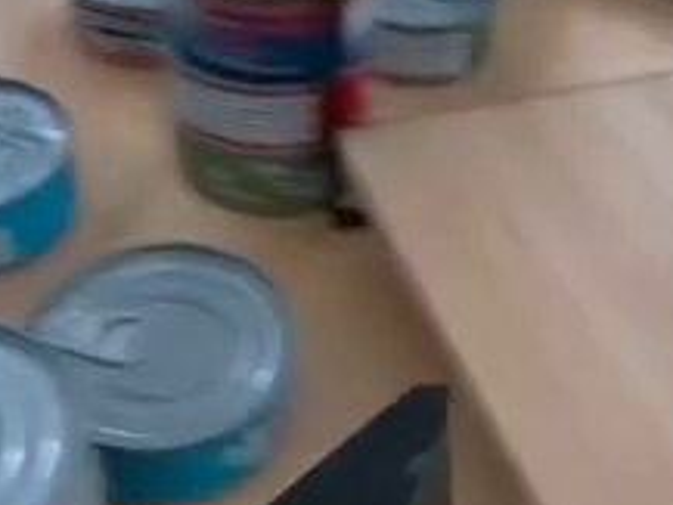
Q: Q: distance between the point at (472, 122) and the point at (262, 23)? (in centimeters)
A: About 8.9 centimetres.
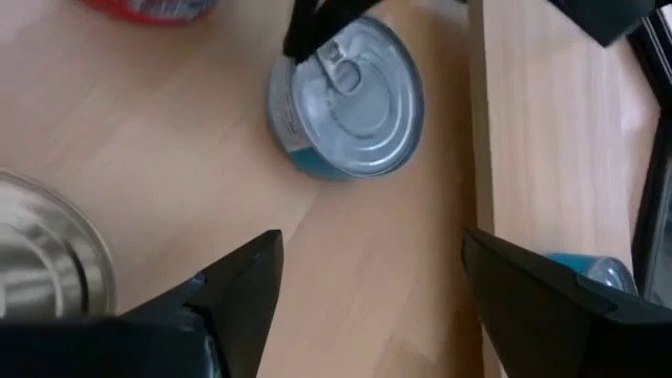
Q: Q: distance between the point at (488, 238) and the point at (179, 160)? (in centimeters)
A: About 13.3 centimetres.
